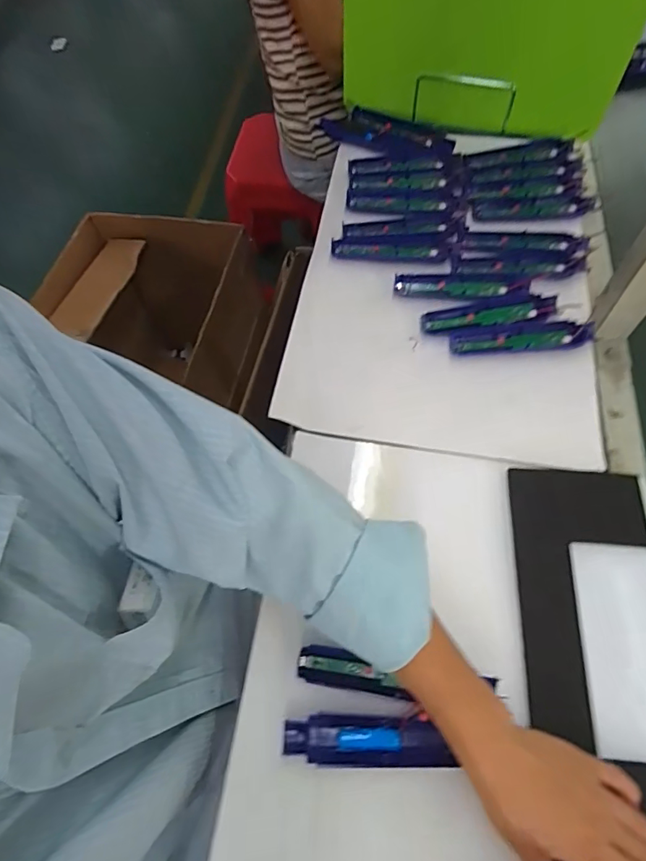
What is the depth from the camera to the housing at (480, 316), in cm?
59.0
